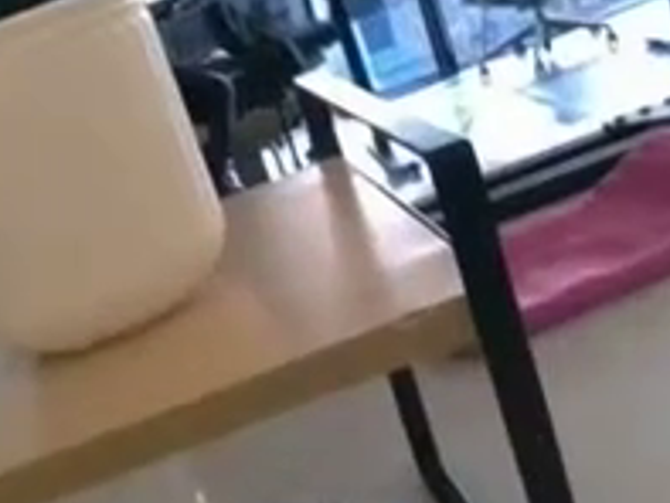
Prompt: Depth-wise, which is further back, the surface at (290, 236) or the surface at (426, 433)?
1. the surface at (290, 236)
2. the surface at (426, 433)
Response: 2.

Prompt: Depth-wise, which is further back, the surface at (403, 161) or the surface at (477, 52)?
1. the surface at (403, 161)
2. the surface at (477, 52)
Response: 2.

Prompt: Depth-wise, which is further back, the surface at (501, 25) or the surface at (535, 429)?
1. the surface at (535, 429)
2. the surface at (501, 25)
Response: 2.

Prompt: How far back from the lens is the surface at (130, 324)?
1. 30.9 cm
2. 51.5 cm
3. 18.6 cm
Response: 1.

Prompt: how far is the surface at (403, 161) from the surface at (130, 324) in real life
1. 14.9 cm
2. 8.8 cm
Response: 2.

